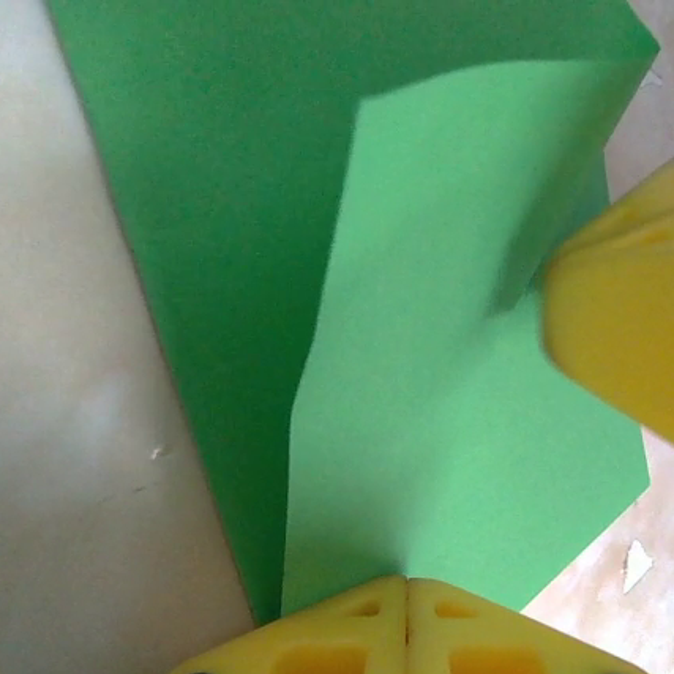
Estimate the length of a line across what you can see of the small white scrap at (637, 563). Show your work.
Real span ≈ 1.1 cm
Edges: (632, 588), (642, 546)
Span in the image = √((642 - 632)² + (588 - 546)²) = 43 px
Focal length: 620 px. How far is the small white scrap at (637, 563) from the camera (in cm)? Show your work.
Depth = focal length · real span / span in the image = 620 · 1.1 / 43 = 15.9 cm
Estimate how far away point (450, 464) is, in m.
0.098
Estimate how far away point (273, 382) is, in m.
0.075
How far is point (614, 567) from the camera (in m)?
0.150
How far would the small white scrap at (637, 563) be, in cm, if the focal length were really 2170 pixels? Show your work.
Depth = focal length · real span / span in the image = 2170 · 1.1 / 43 = 55.5 cm
